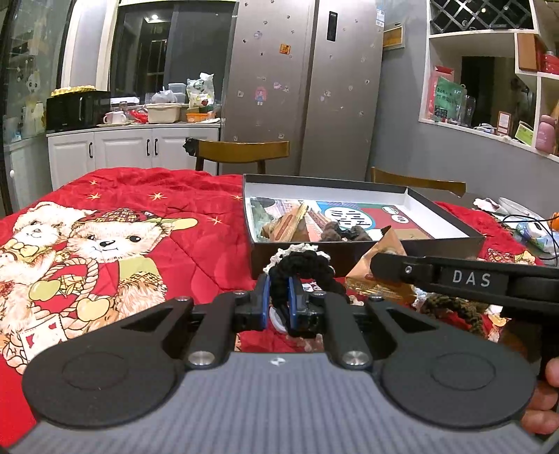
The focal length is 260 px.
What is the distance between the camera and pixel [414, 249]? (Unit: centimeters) 26.4 centimeters.
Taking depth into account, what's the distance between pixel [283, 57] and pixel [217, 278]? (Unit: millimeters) 1397 millimeters.
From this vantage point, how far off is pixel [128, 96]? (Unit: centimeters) 180.3 centimeters.
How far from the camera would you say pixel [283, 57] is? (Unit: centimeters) 125.5 centimeters.
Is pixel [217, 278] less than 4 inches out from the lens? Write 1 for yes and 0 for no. 0
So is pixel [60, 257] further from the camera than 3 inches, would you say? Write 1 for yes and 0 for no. 1
